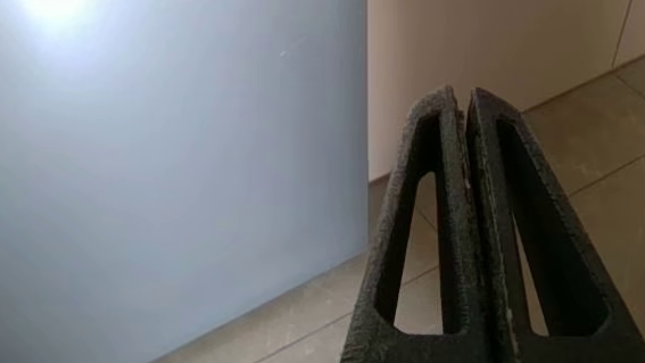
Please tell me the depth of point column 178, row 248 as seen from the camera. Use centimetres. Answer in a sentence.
Point column 178, row 248 is at a depth of 103.2 centimetres.

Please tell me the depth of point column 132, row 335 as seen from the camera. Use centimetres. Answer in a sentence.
Point column 132, row 335 is at a depth of 111.1 centimetres.

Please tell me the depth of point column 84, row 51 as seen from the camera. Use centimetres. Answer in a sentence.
Point column 84, row 51 is at a depth of 76.5 centimetres.

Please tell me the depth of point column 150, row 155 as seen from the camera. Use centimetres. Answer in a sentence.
Point column 150, row 155 is at a depth of 89.8 centimetres.

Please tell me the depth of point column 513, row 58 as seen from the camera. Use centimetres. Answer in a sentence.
Point column 513, row 58 is at a depth of 126.8 centimetres.

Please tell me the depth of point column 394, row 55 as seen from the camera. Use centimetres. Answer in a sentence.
Point column 394, row 55 is at a depth of 111.2 centimetres.

